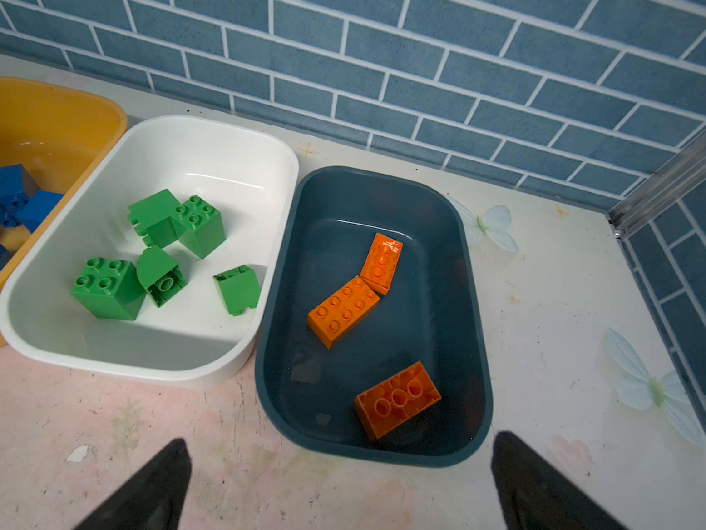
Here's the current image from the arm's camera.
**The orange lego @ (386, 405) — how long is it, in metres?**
0.069 m.

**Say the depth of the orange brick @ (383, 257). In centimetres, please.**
33.1 cm.

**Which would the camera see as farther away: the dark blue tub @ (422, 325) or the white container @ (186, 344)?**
The dark blue tub.

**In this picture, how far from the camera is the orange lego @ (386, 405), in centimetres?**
24.4 cm.

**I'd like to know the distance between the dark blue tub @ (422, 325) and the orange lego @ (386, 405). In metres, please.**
0.093 m.

